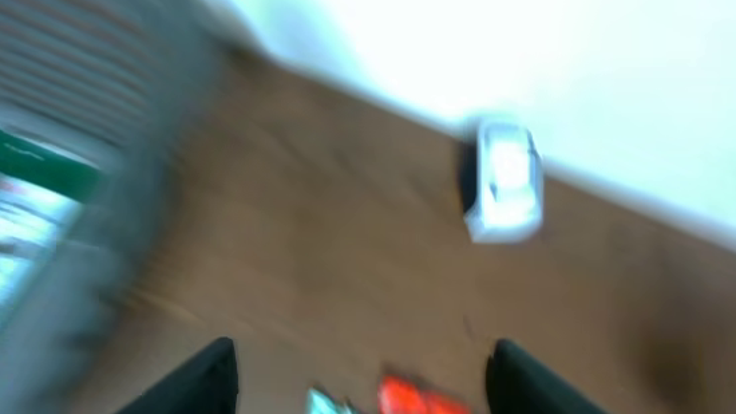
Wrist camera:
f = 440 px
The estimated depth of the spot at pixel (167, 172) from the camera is 0.488 m.
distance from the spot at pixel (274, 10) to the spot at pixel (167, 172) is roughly 0.238 m
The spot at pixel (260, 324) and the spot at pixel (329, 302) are 0.082 m apart.
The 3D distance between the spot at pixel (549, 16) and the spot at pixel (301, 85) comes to 0.309 m.
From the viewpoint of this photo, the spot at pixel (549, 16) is 0.476 m away.
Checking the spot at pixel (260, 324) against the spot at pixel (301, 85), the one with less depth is the spot at pixel (260, 324).
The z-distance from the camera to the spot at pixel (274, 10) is 0.536 m.
